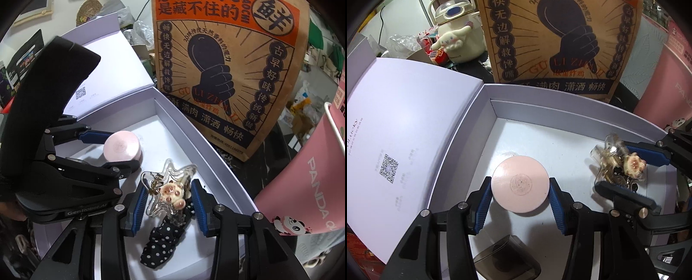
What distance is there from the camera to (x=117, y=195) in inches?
4.54

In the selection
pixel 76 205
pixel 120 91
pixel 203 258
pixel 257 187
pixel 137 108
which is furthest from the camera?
pixel 137 108

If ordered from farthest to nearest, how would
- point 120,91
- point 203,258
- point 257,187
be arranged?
point 120,91, point 257,187, point 203,258

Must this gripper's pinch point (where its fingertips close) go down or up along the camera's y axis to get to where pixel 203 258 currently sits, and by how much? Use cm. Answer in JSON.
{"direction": "down", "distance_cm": 7.8}

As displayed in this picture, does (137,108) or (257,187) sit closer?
(257,187)

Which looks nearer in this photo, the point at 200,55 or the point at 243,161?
the point at 200,55

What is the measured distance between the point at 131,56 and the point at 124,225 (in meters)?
0.241

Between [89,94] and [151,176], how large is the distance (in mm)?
157

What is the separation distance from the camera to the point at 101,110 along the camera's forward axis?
16.5 centimetres

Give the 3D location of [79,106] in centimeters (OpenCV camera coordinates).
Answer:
(-13.3, -6.1, 15.8)

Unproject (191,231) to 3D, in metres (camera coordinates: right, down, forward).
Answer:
(0.023, 0.088, 0.118)

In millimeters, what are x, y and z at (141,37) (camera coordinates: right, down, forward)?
(-72, -283, 251)

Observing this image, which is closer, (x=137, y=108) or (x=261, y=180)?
(x=261, y=180)

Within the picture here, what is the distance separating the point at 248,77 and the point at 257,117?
4.0 centimetres

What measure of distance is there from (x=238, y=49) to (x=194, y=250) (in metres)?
0.192

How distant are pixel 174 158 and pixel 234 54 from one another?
137mm

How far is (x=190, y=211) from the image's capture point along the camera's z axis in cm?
11.7

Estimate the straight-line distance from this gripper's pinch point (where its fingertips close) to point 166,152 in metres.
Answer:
0.056

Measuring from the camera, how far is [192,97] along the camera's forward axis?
0.150 meters

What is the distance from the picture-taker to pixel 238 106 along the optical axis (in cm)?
11.5

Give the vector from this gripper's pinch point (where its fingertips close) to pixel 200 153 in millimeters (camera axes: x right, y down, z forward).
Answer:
(30, -29, 4)

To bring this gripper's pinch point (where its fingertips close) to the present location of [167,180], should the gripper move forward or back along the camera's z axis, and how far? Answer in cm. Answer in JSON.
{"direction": "back", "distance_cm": 2.3}

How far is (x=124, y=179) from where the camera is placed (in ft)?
0.520

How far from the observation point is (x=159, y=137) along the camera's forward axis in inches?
7.55

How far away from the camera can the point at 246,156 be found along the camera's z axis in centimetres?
15.0

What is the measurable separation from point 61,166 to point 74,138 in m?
0.065

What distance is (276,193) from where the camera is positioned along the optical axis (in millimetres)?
77
